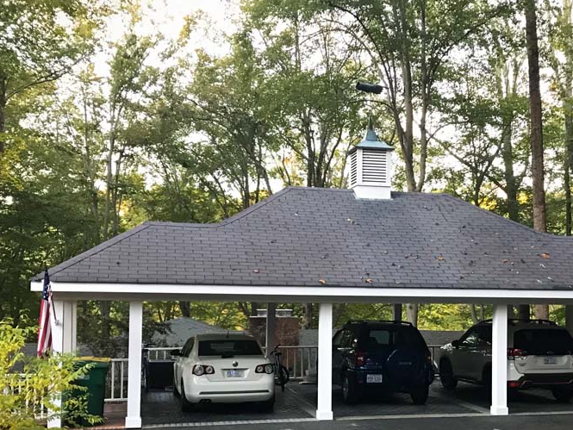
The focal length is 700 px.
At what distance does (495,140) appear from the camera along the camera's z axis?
95.2 feet

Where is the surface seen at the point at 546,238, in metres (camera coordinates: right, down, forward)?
(5.66, 0.51, 14.99)

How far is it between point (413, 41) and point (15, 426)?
21013 millimetres

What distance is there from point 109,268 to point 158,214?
2177cm

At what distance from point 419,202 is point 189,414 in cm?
698

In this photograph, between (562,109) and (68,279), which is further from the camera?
(562,109)

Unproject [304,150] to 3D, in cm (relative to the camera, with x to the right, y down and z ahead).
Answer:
(82, -289, 3123)

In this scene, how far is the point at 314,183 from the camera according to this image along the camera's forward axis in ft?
101

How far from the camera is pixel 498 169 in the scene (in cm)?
2988

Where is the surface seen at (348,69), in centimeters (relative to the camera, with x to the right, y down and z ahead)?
(274, -642, 3066)

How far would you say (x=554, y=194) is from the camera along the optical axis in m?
31.8

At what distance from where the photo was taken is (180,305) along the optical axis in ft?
113

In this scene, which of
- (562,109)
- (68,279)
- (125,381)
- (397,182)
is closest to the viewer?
(68,279)

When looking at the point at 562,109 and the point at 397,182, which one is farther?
the point at 397,182

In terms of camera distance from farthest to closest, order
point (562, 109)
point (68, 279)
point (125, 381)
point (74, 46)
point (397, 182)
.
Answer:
point (397, 182) → point (562, 109) → point (74, 46) → point (125, 381) → point (68, 279)

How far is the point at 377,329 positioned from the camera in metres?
13.8

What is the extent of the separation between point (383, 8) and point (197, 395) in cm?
1645

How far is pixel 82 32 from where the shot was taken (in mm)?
27319

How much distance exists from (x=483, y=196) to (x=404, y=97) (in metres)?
8.16

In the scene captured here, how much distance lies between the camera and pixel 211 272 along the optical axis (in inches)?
465

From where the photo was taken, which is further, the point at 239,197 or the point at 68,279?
the point at 239,197

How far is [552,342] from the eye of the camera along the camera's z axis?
13609 mm

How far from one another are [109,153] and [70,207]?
3907 mm
